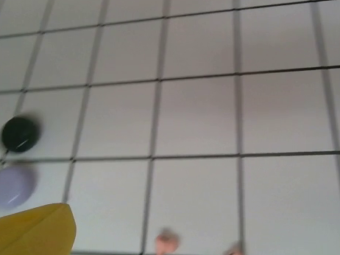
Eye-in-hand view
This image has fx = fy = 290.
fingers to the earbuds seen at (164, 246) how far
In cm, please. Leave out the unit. 21.4
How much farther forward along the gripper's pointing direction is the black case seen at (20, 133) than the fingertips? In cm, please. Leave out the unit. 23.4
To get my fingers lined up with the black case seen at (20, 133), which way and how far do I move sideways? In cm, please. 23.5 to the left
